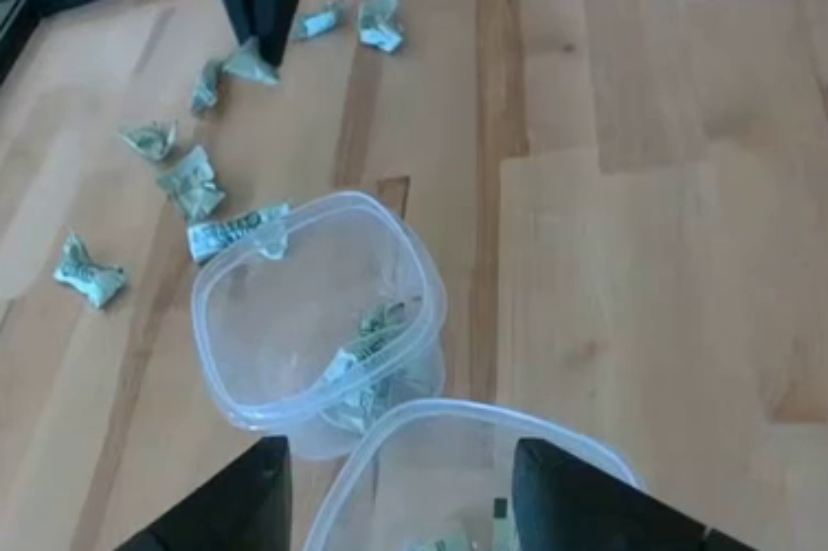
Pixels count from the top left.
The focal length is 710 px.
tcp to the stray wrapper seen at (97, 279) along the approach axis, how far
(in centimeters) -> 26 centimeters.
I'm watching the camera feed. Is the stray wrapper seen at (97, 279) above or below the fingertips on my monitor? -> Above.
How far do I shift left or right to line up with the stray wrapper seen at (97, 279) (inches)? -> 5 inches left.
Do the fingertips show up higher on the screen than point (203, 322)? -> No.
